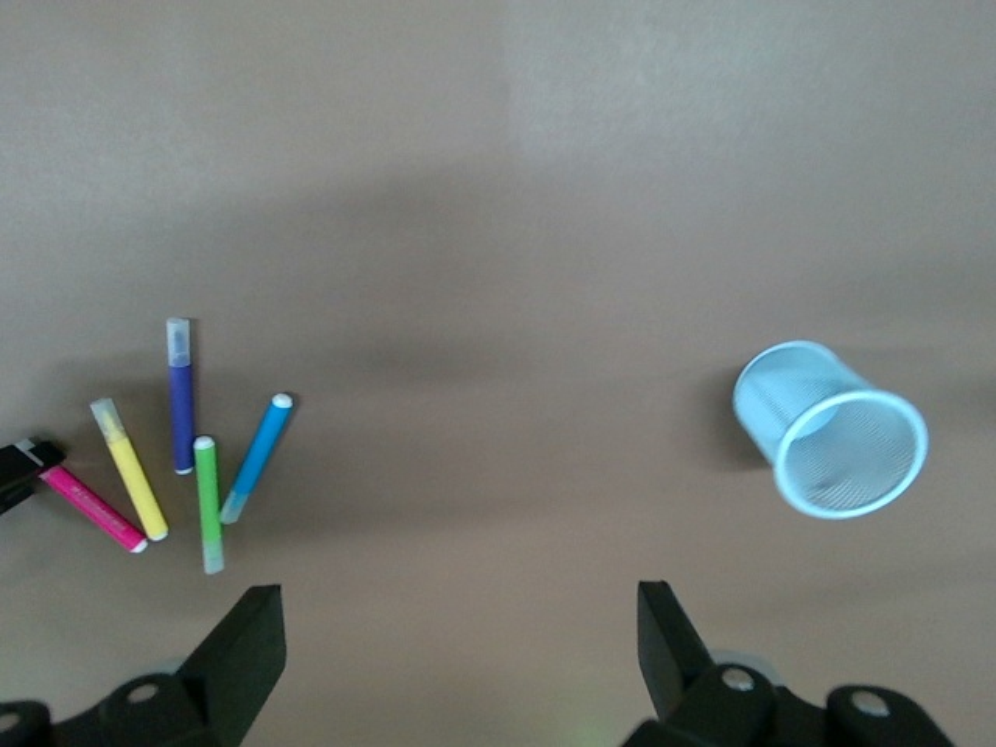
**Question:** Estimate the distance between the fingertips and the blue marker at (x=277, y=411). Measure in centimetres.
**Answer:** 34.6

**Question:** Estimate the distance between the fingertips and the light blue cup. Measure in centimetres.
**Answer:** 36.9

